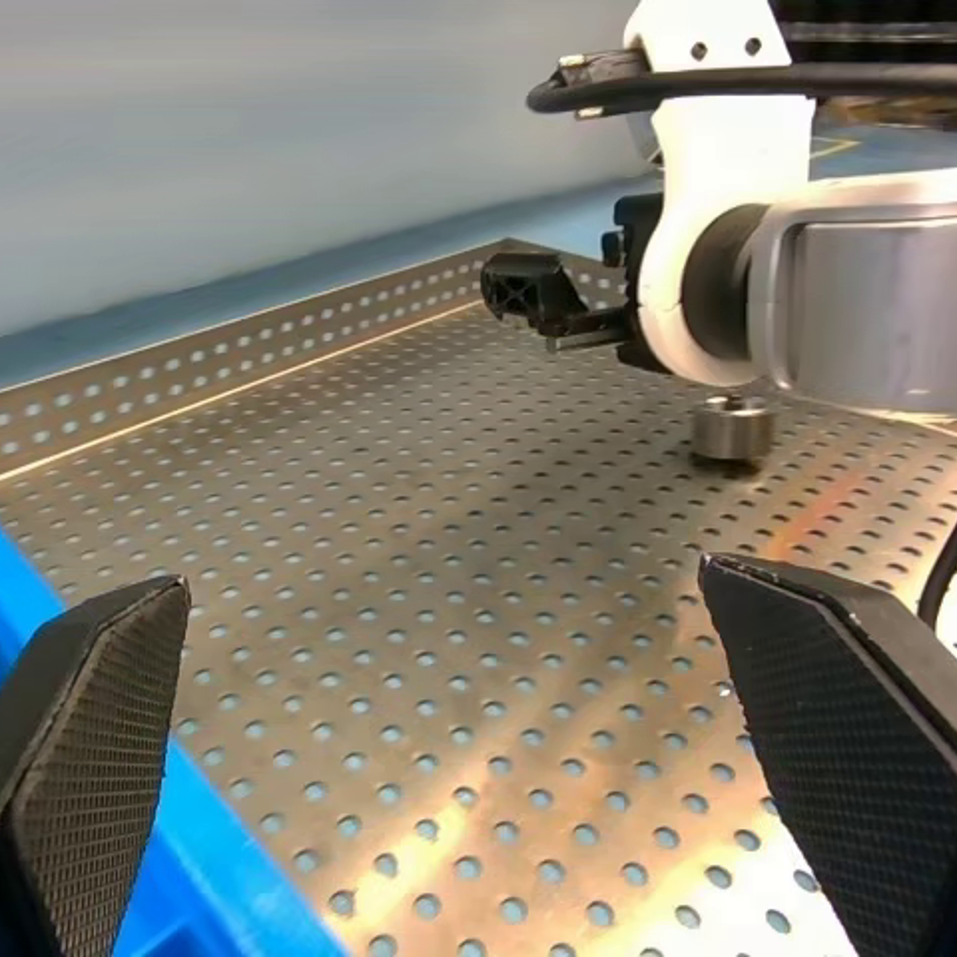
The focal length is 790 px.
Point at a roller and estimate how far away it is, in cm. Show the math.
Pixel: (726, 429)
Opposite edges: (694, 428), (774, 428)
Size in the image = 774 - 694 = 80 px
Physical size ~ 3.4 cm
Distance from the camera = focal length * physical size / size in the image = 790 * 3.4 / 80 = 33.6 cm
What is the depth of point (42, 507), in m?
0.348
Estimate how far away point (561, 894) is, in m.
0.196
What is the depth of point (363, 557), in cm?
31.3
